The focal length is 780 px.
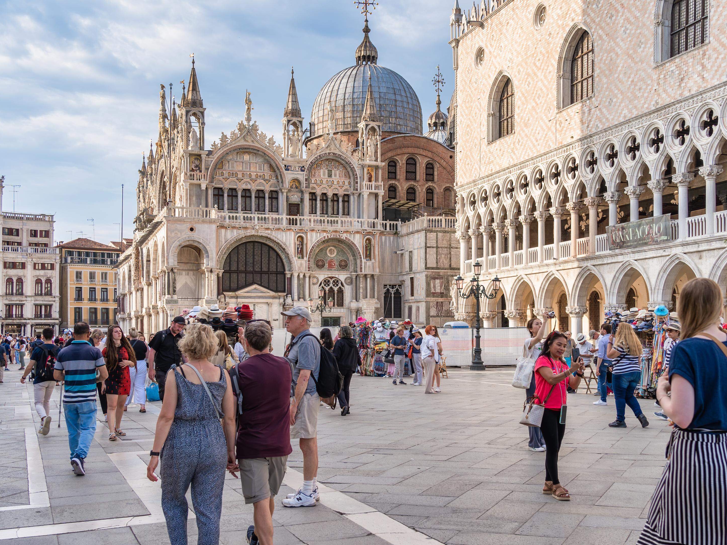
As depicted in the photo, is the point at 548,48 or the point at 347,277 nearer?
the point at 548,48

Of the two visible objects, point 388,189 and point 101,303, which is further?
point 101,303

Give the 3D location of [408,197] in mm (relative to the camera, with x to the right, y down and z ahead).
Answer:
(2888, -4779, 49725)

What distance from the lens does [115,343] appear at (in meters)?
10.6

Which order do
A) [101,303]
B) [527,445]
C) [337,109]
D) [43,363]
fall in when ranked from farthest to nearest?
[101,303] > [337,109] > [43,363] > [527,445]

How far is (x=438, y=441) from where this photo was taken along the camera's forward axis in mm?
9859

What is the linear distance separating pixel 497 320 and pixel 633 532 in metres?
30.2

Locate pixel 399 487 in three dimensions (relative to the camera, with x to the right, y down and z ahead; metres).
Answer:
(0.34, 1.99, 7.23)

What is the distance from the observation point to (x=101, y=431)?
1132 centimetres

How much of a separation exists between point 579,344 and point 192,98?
32577 mm

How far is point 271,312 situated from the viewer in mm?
42454

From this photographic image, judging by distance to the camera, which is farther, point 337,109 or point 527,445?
point 337,109

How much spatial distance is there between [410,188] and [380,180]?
4805 mm

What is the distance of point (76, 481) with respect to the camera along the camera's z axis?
302 inches

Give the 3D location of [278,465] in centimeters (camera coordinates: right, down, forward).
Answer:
(-58, 133, 538)

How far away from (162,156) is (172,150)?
4.24m

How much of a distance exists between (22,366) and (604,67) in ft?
91.3

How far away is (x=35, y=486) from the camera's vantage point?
294 inches

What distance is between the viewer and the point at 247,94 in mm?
43561

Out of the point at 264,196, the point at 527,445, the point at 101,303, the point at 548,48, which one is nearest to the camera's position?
the point at 527,445

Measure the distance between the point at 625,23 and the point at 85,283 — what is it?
65.8 metres

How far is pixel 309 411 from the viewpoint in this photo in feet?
22.3

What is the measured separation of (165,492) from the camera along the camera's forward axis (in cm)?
478
